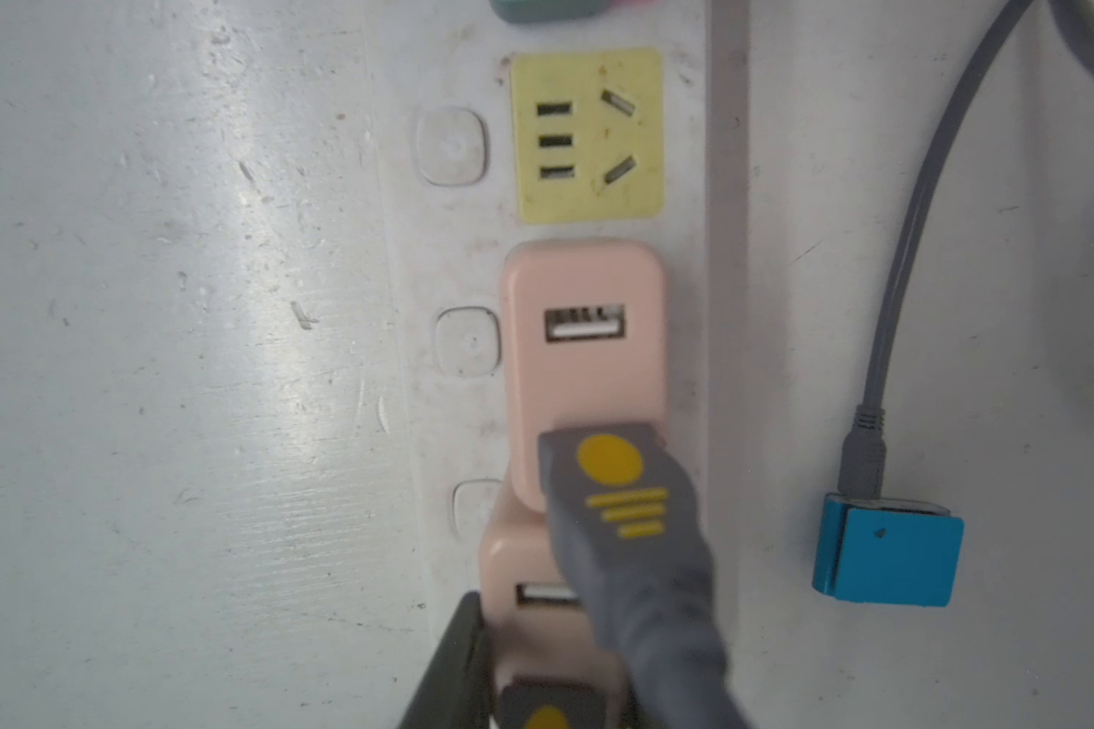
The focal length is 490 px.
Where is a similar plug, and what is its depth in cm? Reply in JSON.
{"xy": [621, 487], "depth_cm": 6.6}
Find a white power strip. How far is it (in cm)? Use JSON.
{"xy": [685, 142], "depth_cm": 9.5}
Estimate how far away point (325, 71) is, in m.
0.140
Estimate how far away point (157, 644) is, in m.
0.170
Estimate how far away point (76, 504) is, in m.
0.160
